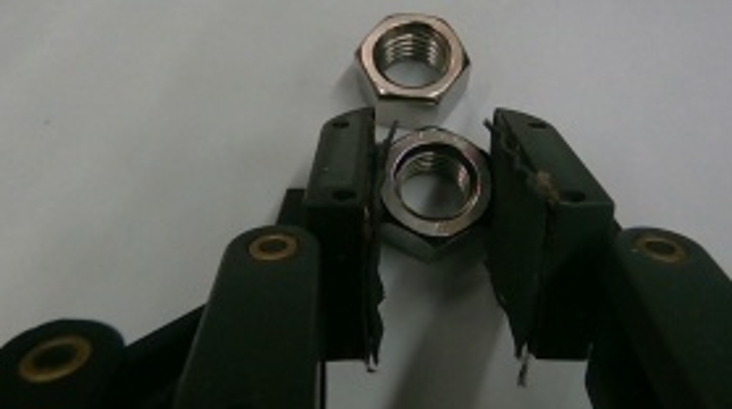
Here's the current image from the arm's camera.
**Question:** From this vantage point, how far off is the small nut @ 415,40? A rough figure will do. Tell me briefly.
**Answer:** It's about 4 in away.

